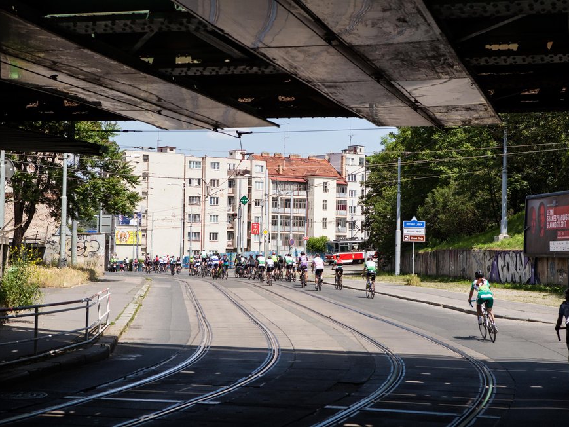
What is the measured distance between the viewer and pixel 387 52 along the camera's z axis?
27.2ft

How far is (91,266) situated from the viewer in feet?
156

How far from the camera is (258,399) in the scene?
9.75 metres

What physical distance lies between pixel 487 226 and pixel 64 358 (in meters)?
44.2

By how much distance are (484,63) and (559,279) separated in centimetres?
2826

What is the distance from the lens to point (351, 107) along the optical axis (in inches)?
445

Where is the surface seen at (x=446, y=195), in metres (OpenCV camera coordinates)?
(11.22, -1.25, 53.54)

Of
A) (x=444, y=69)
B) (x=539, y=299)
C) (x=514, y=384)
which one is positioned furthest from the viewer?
(x=539, y=299)

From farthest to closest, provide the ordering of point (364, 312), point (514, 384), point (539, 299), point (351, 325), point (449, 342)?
point (539, 299)
point (364, 312)
point (351, 325)
point (449, 342)
point (514, 384)

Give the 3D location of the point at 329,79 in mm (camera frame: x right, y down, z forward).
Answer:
(567, -1680, 9663)

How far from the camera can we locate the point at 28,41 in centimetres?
831

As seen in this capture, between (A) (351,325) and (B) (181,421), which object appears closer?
(B) (181,421)

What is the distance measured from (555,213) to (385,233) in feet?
82.9

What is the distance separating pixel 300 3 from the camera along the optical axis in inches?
270

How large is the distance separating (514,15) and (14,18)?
498cm

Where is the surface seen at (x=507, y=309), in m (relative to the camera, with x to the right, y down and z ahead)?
(7.64, 3.28, 26.42)

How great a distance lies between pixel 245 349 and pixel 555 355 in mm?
6109

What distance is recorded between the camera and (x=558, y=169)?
47446 mm

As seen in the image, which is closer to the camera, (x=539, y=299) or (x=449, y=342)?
(x=449, y=342)

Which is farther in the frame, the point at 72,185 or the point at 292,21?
the point at 72,185

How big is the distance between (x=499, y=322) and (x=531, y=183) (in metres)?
31.4

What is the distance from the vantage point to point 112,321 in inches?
771

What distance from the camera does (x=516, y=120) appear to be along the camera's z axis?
148 feet
